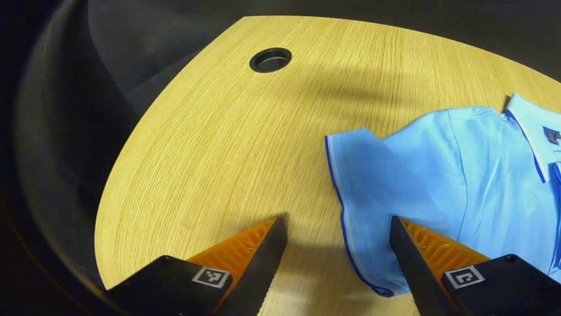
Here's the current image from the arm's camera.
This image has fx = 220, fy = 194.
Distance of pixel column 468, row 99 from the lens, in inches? Somewhere near 6.7 in.
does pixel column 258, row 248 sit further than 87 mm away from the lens Yes.
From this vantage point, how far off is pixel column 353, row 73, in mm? 226 mm.
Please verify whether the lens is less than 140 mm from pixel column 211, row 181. No.
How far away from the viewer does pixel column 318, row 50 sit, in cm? Somewhere near 26.1 cm.
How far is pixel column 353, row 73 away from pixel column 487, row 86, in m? About 0.192 m, straight-line.
